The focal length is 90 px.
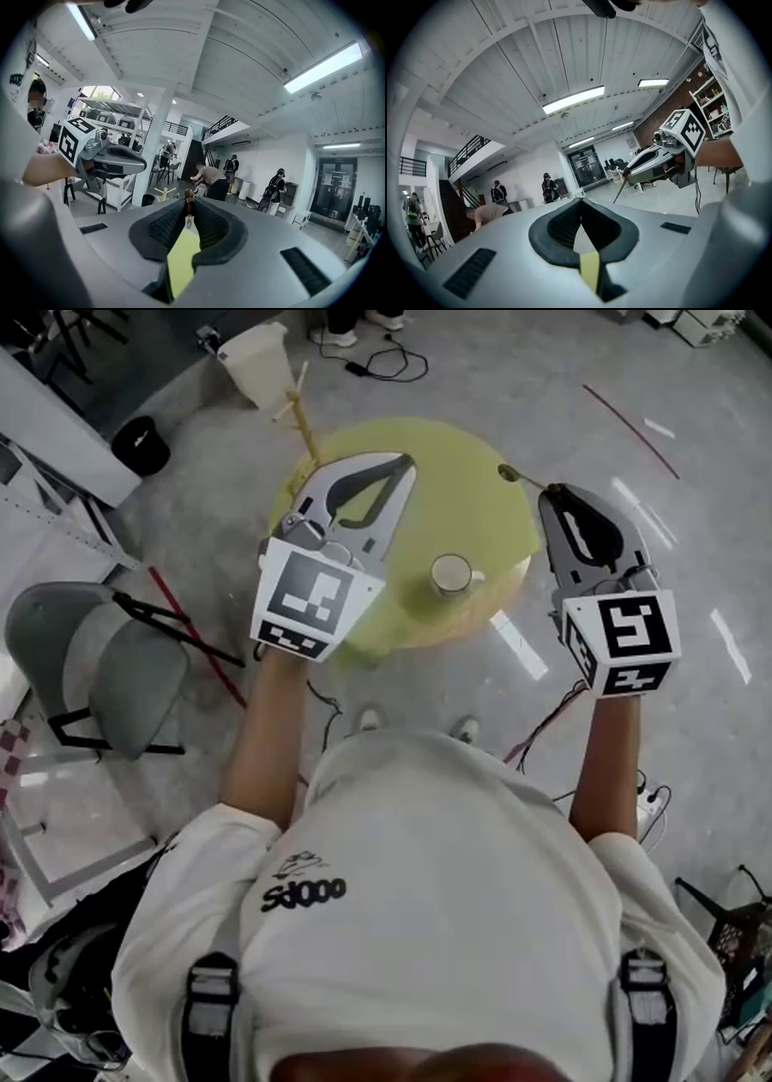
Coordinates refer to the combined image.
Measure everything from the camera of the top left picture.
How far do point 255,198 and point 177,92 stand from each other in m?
4.128

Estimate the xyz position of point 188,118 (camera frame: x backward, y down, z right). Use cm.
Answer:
(-771.1, -302.8, -32.0)

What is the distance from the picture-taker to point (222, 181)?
1664 millimetres

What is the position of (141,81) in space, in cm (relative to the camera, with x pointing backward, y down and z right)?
(-172.0, -176.5, -124.4)

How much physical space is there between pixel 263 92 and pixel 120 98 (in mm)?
9140

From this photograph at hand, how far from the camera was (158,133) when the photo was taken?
174.8cm

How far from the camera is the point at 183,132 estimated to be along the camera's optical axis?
295.94 inches

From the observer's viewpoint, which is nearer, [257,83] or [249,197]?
[257,83]

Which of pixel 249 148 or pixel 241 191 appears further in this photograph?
pixel 249 148

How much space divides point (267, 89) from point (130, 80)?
311.7 centimetres

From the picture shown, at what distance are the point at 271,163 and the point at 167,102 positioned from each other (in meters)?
3.624

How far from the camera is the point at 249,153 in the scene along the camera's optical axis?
11.934ft

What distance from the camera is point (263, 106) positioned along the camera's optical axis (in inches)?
67.08

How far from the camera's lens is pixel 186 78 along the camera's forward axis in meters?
1.666

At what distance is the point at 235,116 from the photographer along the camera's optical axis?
7.288 ft

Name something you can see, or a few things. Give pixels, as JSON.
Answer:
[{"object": "thin handle", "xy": [187, 204]}]

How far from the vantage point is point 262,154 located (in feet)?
9.779

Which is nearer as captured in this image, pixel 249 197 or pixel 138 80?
pixel 138 80
